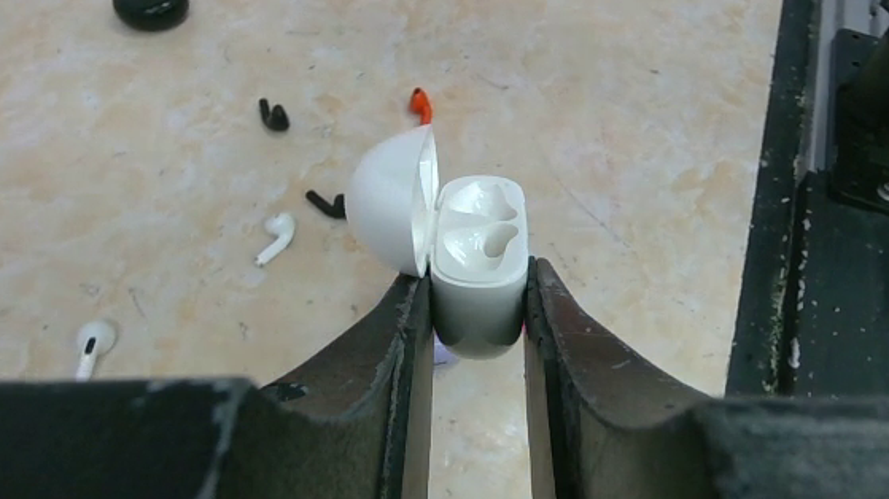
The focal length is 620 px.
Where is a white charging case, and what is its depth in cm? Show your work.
Location: (461, 234)
Edges: (381, 143), (520, 312)
Size in pixels = √((520 - 381)² + (312 - 143)²) = 219 px
Real size ≈ 4.6 cm
Distance from the camera = focal length · real size / size in pixels = 620 · 4.6 / 219 = 13.0 cm
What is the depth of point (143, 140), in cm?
37.1
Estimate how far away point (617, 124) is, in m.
0.424
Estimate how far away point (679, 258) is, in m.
0.358
